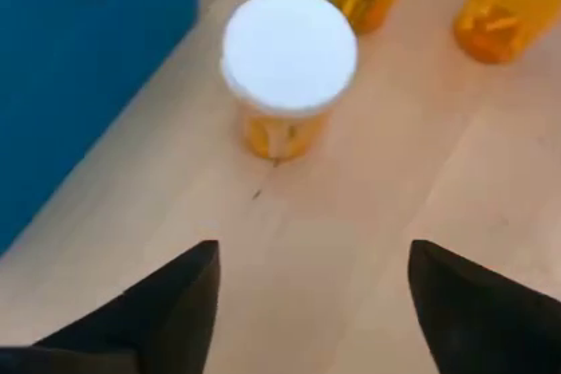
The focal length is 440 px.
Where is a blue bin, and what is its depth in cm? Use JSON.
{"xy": [7, 38], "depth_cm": 21.8}
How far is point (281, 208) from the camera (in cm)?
21.1
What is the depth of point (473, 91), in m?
0.23
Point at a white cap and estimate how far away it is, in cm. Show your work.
Position in the image: (289, 42)
Edges: (222, 52), (356, 52)
Size in pixels = 356 − 222 = 134 px
Actual size ≈ 5.0 cm
Distance from the camera = focal length × actual size / size in pixels = 440 × 5.0 / 134 = 16.4 cm
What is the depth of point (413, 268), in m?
0.10
